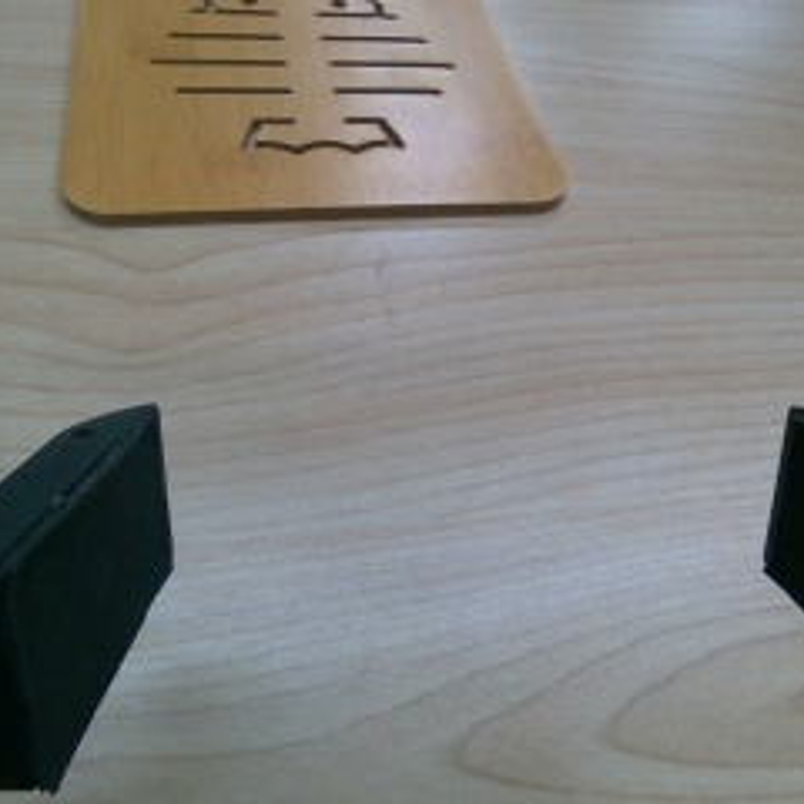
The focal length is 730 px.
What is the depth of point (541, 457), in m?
0.162
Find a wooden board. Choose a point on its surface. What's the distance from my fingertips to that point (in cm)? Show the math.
Where the fingertips would meet: at (467, 450), depth ≈ 11.4 cm
Wooden board: at (259, 105), depth ≈ 21.5 cm
Ahead = object depth - fingertip depth = 21.5 - 11.4 = 10.1 cm
Right of the fingertips ≈ -5.3 cm
Down from the fingertips ≈ -9.6 cm
Distance = √(ahead² + right² + down²) = √(10.1² + (-5.3)² + (-9.6)²) = 14.9 cm
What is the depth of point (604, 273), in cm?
19.9
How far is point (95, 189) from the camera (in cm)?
18.6
